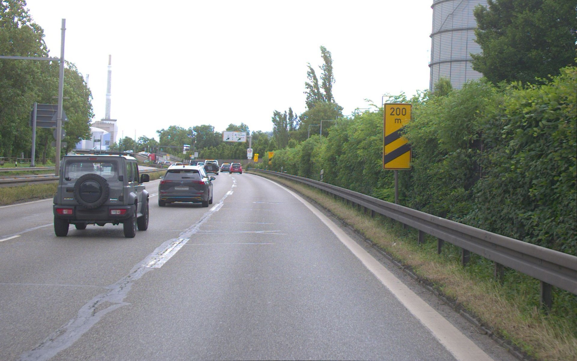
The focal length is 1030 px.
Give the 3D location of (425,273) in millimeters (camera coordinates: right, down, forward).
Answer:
(1876, 1288, 13905)

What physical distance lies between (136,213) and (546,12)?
555 inches

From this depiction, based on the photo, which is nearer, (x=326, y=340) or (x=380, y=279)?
(x=326, y=340)

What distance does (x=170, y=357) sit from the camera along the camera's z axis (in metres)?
8.24

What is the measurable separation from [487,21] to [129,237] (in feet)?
51.8

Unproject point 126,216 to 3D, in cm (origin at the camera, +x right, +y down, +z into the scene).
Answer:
(-308, 76, 1987)

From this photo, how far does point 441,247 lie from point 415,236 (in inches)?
130

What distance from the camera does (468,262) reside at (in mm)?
14141

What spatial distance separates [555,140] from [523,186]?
4.76 ft

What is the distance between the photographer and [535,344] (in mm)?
8338

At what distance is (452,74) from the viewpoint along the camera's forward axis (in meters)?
56.0

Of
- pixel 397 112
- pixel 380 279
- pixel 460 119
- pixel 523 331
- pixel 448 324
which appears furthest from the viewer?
pixel 397 112

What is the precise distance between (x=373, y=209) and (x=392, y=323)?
693 inches

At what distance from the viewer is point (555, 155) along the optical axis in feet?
41.0

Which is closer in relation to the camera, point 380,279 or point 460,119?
point 380,279

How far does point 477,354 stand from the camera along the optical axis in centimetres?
851

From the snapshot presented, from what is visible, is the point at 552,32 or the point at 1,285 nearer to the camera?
the point at 1,285

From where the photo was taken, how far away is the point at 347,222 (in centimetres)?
2714

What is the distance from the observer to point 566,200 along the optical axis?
39.3 ft

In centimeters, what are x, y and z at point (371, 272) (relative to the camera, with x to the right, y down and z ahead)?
(125, 139, 1507)

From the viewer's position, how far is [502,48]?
29.5 m

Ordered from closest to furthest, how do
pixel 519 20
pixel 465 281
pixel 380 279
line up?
pixel 465 281
pixel 380 279
pixel 519 20

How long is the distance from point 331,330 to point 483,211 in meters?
7.55
